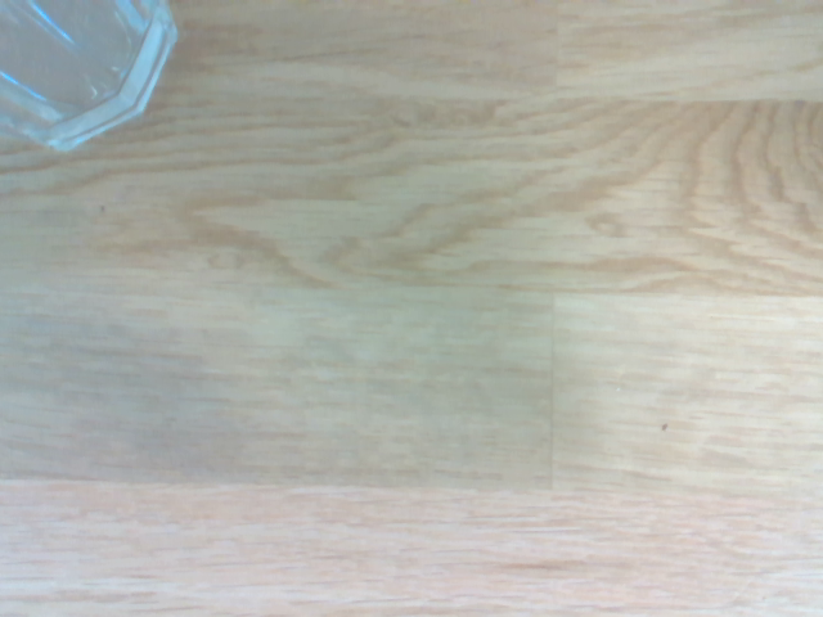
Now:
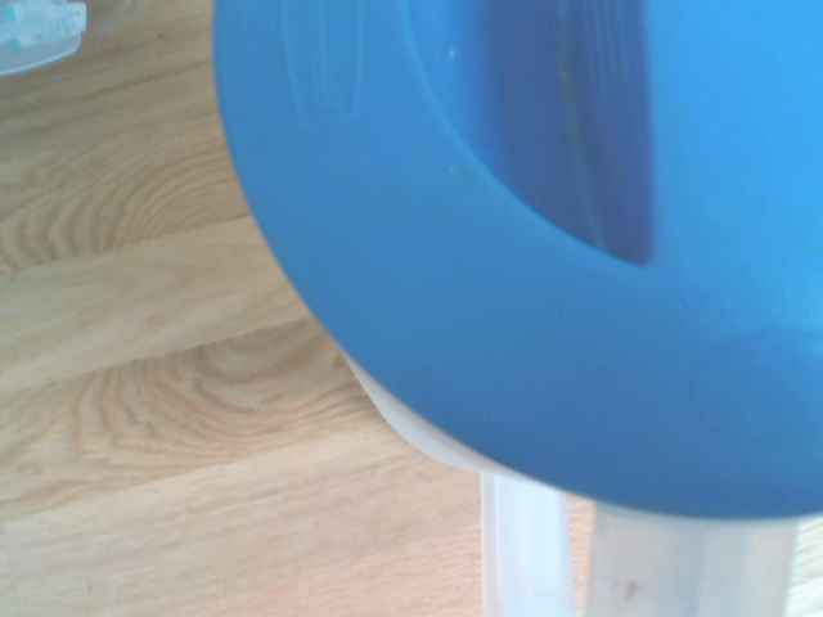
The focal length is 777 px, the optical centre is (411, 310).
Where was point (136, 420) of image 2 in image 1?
[785, 196]
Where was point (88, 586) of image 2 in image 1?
[663, 424]
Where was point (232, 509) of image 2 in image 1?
out of view
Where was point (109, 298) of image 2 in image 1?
out of view
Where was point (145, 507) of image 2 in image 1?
[773, 332]
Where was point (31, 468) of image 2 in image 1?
[610, 225]
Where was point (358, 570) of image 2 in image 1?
out of view
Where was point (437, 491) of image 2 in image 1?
out of view
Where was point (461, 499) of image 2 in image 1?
out of view
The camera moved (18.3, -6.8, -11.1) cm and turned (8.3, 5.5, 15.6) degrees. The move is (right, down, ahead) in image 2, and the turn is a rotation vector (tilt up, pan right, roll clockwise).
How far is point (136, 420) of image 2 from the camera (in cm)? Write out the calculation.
In image 1: (785, 196)
Lens distortion: small
Corrected for the turn = (785, 196) rotated by (-8.3, -5.5, -15.6) degrees = (665, 229)
Shift in x = 665 − 136 = 529 px
Pixels from centre = 665 − 411 = 254 px
Depth = (focal length × move right − pixels from centre × move ahead) ÷ shift = (777 × 18.3 − 254 × (-11.1)) ÷ 529 = (14219.1 − (-2819.4)) ÷ 529 = 17038.5 ÷ 529 = 32.2 cm
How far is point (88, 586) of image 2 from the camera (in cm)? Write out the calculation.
In image 1: (663, 424)
Lens distortion: small
Corrected for the turn = (663, 424) rotated by (-8.3, -5.5, -15.6) degrees = (625, 473)
Shift in x = 625 − 88 = 537 px
Pixels from centre = 625 − 411 = 214 px
Depth = (focal length × move right − pixels from centre × move ahead) ÷ shift = (777 × 18.3 − 214 × (-11.1)) ÷ 537 = (14219.1 − (-2375.4)) ÷ 537 = 16594.5 ÷ 537 = 30.9 cm
